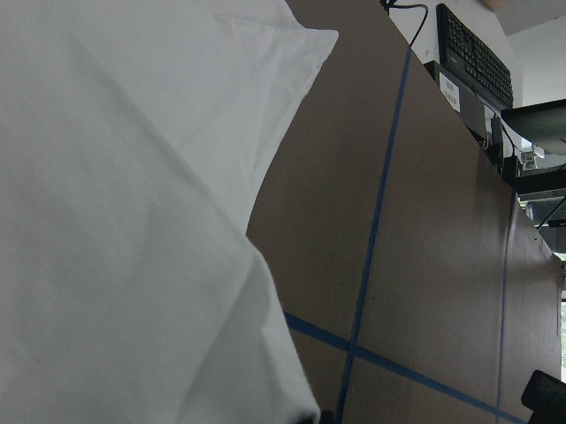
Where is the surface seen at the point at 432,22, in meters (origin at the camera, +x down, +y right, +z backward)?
(-0.403, 0.313, -0.861)

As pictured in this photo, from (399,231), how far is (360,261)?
88mm

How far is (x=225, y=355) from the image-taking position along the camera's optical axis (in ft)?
0.861

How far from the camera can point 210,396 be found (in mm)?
251

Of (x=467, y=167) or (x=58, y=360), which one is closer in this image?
(x=58, y=360)

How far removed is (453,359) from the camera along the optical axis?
0.541m

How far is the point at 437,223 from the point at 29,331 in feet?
1.588

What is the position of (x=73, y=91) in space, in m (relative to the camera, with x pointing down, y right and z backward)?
(-0.069, -0.118, -0.231)

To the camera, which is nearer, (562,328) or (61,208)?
(61,208)

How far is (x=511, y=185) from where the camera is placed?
919 mm

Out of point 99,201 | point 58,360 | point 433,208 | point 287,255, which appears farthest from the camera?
point 433,208

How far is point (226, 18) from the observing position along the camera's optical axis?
0.318 meters

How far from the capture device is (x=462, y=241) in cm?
60.5

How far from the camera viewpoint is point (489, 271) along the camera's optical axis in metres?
0.671

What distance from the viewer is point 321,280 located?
0.371 metres

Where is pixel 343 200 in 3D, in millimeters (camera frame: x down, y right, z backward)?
(-14, 60, -408)

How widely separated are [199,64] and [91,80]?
81 mm

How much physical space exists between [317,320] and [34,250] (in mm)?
231

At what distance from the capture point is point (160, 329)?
0.810 ft

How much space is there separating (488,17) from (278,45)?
3.572 ft

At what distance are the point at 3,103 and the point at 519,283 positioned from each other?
840 mm

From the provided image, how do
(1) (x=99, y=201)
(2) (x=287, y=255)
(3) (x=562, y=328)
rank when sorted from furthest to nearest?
(3) (x=562, y=328) > (2) (x=287, y=255) > (1) (x=99, y=201)

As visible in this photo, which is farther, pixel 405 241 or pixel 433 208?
pixel 433 208
